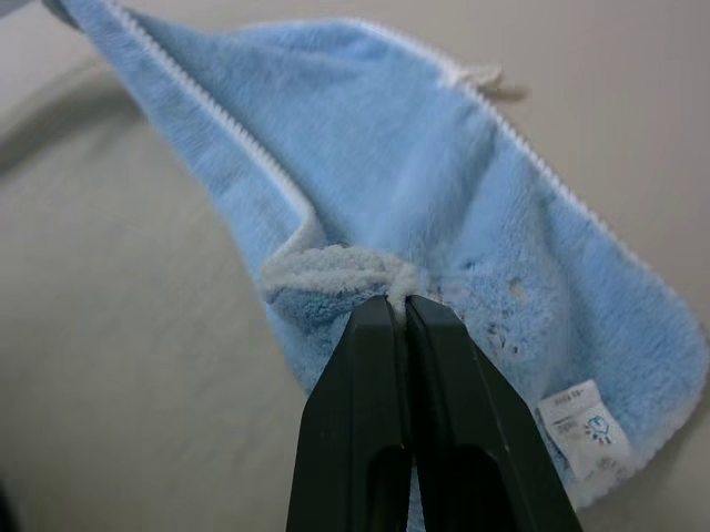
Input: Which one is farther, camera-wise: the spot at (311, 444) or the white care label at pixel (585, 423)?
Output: The white care label at pixel (585, 423).
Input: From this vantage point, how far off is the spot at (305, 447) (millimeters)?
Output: 62 mm.
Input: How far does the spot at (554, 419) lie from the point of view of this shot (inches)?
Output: 4.7 in.
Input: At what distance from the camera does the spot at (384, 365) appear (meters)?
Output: 0.070 m.
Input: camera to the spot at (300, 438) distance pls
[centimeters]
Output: 6.3 cm.
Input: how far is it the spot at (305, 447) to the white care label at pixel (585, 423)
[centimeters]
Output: 9.2 cm.
